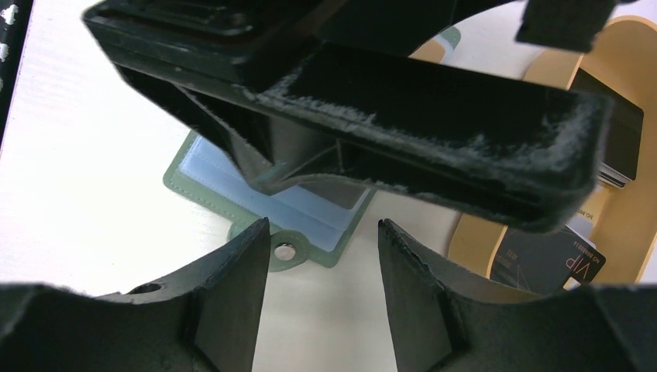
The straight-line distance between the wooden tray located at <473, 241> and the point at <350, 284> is 7.4 centimeters.
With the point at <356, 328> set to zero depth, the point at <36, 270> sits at -4.0 centimeters.
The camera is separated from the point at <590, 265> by 20.7 centimeters.
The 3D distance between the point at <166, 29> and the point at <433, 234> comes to 18.4 centimeters.
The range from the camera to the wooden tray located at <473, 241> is 18.6 centimeters.
